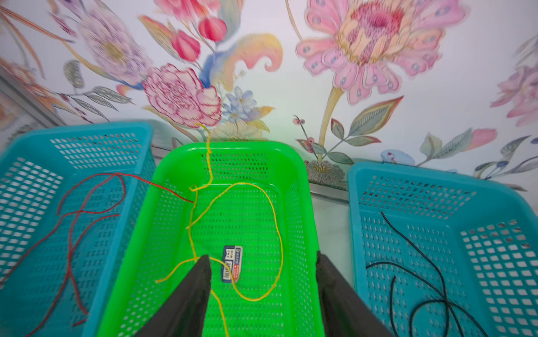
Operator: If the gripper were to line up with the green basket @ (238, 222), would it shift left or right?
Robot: Left.
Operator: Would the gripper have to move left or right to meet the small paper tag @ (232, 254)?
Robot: Left.
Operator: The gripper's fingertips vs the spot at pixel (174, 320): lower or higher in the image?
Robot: Higher.
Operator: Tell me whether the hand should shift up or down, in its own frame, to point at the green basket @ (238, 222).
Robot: Down.
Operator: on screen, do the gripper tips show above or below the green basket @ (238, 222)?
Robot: Below.
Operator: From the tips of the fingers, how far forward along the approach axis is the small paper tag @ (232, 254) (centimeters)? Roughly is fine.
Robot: 17 cm.
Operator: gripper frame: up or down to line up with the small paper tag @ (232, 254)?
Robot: Down.
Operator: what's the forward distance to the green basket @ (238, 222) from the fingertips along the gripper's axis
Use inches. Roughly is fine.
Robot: 8 in.
